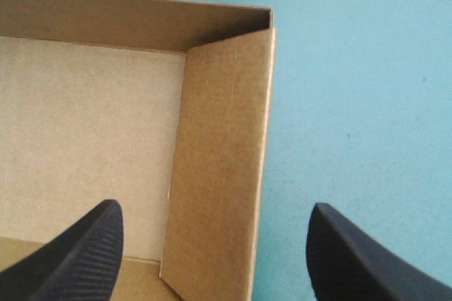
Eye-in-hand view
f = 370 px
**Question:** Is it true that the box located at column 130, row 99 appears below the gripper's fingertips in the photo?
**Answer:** No.

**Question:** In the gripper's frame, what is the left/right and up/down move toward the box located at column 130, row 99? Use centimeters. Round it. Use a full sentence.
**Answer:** The sideways and vertical offset from the gripper's axis to the box located at column 130, row 99 is 8 centimeters to the left and 2 centimeters down.

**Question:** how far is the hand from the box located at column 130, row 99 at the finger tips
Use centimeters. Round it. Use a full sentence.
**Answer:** The straight-line distance between the gripper tips and the box is 24 centimeters.

